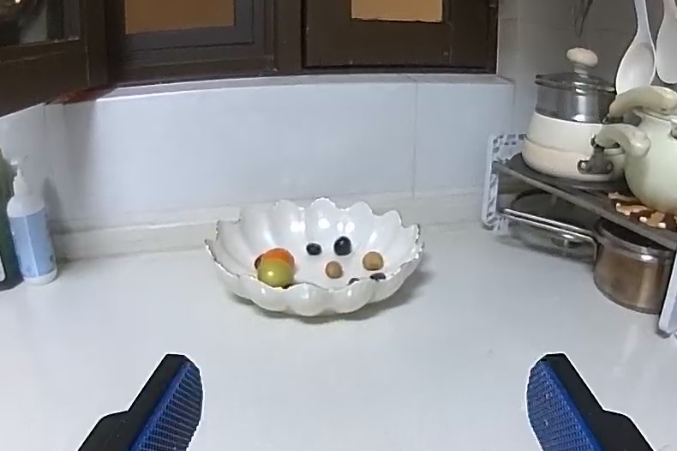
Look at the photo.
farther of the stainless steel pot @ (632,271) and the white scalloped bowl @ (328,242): The white scalloped bowl
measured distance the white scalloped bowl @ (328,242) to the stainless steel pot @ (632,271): 44.0 cm
